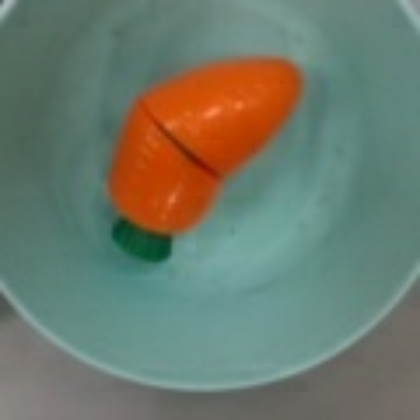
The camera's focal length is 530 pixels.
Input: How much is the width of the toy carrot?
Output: 1.3 in
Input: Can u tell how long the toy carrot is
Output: 2.4 in
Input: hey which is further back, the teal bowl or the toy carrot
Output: The teal bowl
